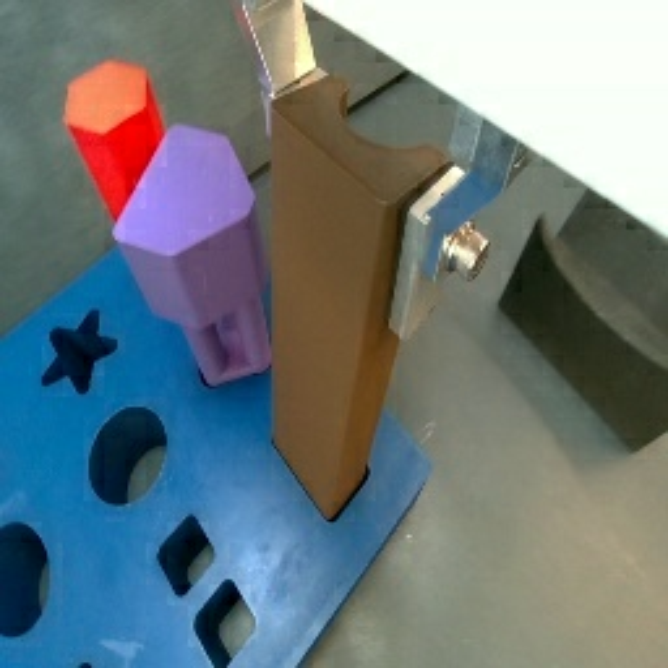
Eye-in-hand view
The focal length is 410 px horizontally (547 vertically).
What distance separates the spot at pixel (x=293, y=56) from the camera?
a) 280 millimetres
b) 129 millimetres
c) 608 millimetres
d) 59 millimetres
b) 129 millimetres

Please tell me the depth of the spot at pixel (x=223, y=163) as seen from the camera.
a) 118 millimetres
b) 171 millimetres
b) 171 millimetres

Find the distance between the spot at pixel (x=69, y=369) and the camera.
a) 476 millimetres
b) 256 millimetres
b) 256 millimetres

